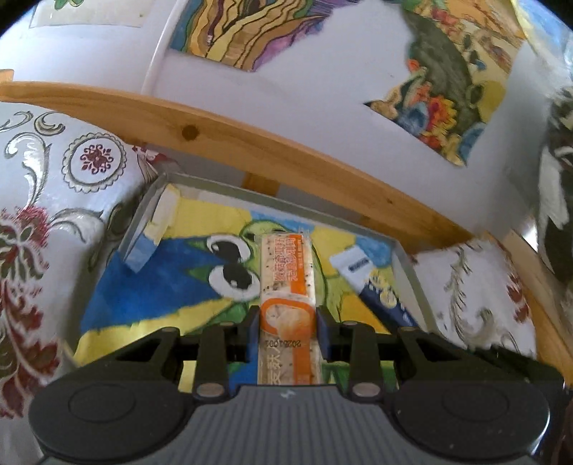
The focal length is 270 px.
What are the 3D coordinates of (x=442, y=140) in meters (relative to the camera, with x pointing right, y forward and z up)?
(0.268, 0.380, 0.188)

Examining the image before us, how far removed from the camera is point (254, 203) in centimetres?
33.2

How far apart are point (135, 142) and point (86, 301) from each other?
7.91 inches

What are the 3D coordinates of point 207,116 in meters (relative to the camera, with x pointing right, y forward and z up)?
(-0.095, 0.271, 0.154)

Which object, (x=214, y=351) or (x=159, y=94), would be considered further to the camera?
(x=159, y=94)

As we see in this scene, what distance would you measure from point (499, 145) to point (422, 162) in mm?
206

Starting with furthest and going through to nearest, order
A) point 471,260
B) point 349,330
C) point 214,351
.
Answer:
point 471,260 > point 349,330 > point 214,351

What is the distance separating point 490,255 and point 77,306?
512 millimetres

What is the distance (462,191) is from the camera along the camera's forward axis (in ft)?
1.457

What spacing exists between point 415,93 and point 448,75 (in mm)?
77

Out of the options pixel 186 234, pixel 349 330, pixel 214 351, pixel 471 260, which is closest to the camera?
pixel 214 351

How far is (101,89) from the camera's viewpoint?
223mm

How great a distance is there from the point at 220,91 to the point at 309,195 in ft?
0.631

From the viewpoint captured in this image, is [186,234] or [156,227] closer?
[156,227]

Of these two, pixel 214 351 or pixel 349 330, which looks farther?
pixel 349 330

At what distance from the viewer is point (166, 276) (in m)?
0.232

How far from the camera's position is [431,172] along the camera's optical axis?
0.416 meters

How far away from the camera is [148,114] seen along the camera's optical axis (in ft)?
0.825

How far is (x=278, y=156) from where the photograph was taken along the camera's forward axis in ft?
1.022

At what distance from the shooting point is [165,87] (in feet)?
0.944

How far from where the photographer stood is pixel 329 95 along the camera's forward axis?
0.328m

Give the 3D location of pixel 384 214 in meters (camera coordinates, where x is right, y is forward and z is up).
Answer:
(0.142, 0.376, 0.051)

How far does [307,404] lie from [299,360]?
8.1cm
